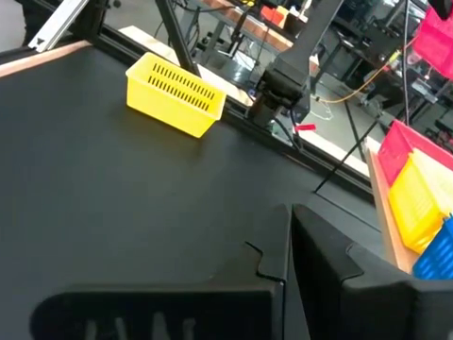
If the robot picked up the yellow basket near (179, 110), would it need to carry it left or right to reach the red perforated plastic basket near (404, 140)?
Right.
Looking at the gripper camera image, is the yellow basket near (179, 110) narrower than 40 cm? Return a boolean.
True
